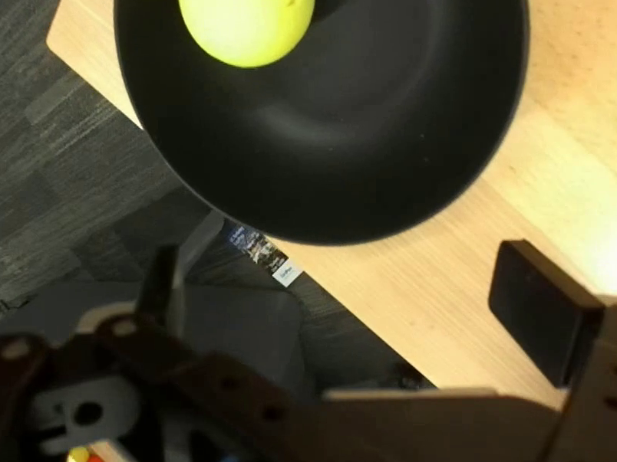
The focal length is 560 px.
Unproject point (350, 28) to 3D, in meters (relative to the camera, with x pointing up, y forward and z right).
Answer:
(0.100, 0.281, 0.020)

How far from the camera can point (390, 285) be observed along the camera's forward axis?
0.342m

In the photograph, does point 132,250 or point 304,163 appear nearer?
point 304,163

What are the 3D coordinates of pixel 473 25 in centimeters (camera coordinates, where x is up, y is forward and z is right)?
(8.9, 25.1, 7.0)

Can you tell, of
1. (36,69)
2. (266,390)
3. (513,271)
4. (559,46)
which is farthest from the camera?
(36,69)

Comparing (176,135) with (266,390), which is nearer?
(266,390)

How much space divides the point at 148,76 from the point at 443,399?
233 mm

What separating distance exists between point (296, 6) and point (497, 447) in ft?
0.707

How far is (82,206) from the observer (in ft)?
4.869

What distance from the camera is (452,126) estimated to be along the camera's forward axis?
265 millimetres

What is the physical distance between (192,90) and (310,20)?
7.1cm

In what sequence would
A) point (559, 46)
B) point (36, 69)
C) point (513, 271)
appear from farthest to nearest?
point (36, 69), point (559, 46), point (513, 271)

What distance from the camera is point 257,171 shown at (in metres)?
0.309

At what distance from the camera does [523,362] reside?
0.340m

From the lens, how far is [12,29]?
4.203ft

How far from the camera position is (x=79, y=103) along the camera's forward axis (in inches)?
52.10

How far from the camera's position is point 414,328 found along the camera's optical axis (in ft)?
1.154

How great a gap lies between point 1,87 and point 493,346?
4.715 ft

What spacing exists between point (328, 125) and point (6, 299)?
72.92 inches

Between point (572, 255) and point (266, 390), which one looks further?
point (572, 255)

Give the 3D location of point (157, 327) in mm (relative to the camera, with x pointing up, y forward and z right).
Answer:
(-20, 112, -31)

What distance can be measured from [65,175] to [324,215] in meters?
1.337

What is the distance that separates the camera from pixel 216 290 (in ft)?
4.742
